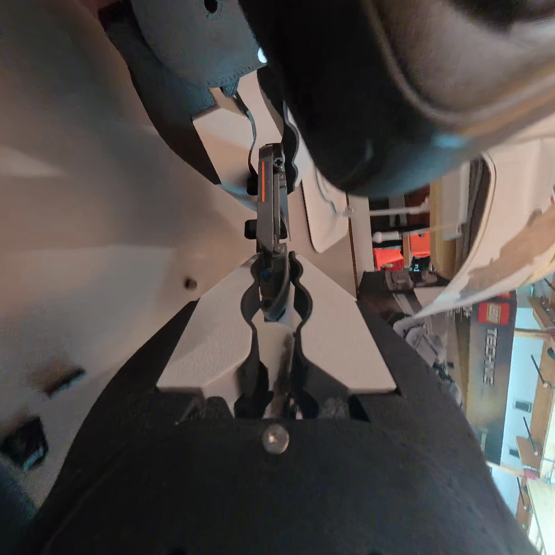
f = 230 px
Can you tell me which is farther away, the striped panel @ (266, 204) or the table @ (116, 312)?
The table.
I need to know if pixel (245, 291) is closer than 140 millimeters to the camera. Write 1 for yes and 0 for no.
1
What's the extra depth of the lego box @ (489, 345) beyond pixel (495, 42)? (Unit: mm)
398 millimeters.
